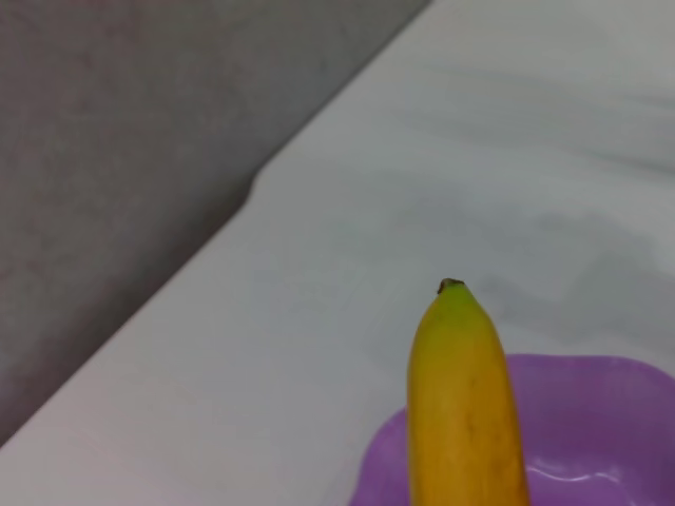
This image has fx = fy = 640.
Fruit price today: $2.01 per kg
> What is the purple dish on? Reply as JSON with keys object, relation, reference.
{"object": "purple dish", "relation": "on", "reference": "white surface"}
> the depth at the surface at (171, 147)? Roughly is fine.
around 574 millimeters
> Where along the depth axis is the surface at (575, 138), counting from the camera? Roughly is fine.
around 537 millimeters
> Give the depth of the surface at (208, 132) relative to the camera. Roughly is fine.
around 595 millimeters
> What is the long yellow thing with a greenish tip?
It looks like a banana.
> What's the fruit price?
$2.01 per kg
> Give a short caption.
A banana and a purple dish on a white surface.
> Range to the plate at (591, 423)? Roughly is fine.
around 364 millimeters
